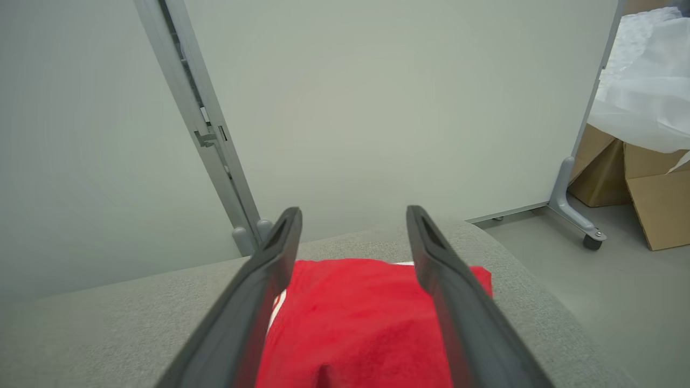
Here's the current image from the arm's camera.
The depth at the spot at (517, 99) is 61.8 centimeters.
The spot at (466, 162) has a depth from the camera of 69.2 centimeters.
The z-distance from the camera to the spot at (494, 112) is 62.6 centimeters.
The photo places the spot at (247, 228) at a depth of 64.8 centimeters.
The segment joining the spot at (466, 162) and the spot at (517, 99) has a length of 18.4 centimeters.
